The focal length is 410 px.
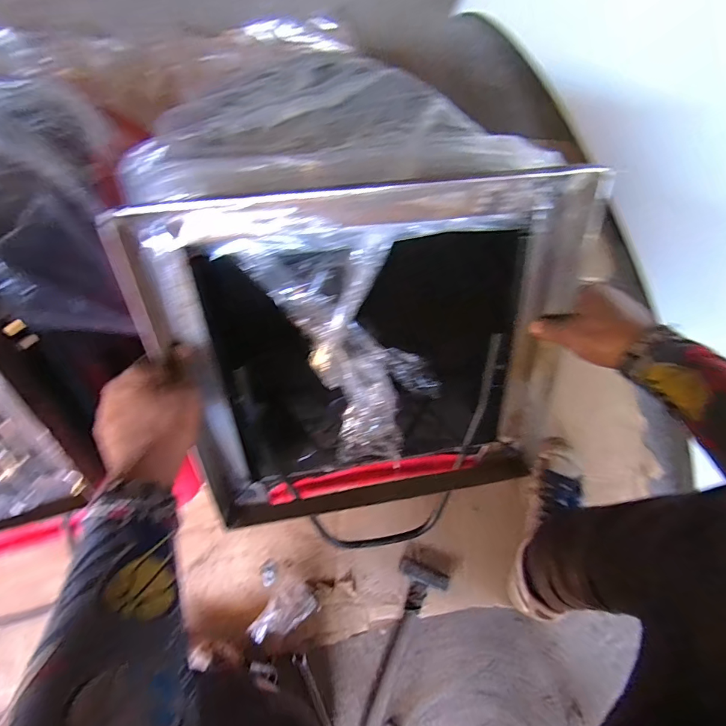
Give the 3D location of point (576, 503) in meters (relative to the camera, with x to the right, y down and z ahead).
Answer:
(0.347, 0.228, 0.665)

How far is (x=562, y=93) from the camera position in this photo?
768 mm

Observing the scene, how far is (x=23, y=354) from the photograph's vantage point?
16.51 inches

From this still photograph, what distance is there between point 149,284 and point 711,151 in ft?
2.315

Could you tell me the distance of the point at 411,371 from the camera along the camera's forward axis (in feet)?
1.762

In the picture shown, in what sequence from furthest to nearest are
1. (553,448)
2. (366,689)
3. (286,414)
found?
(286,414) → (553,448) → (366,689)

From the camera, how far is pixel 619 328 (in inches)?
14.03

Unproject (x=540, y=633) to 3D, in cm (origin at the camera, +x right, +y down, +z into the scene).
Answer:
(28.3, 43.1, 65.2)

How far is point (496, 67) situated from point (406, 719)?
1430mm

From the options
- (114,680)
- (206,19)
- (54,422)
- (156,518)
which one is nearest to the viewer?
(114,680)

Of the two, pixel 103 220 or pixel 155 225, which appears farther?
pixel 155 225

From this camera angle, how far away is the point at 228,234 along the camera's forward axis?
356 millimetres

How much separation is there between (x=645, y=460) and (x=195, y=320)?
779mm

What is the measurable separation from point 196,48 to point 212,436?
3.544 ft

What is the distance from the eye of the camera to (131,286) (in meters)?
0.326

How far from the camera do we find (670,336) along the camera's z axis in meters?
0.323

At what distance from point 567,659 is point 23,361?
844 millimetres

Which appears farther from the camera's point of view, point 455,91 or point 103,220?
point 455,91

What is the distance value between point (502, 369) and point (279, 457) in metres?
0.584

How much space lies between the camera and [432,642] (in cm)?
64.7

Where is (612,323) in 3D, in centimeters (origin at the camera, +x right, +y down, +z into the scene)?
(22.1, -3.5, 36.3)

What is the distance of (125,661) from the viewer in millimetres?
212
